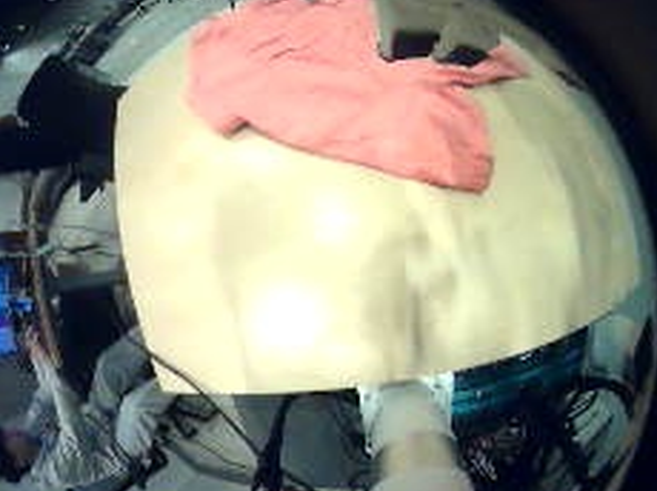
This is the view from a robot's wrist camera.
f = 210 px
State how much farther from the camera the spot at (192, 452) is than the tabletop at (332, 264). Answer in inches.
27.6
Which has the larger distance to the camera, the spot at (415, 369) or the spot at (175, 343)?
spot at (175, 343)
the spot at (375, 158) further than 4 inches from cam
yes
